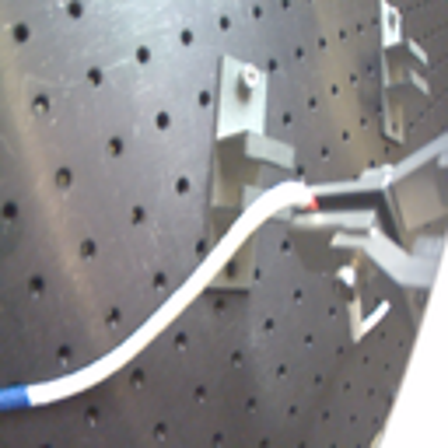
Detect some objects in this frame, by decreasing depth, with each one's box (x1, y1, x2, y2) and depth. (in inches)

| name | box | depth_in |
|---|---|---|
| metal bracket | [378, 0, 430, 144] | 10.3 |
| metal bracket | [210, 56, 294, 290] | 6.2 |

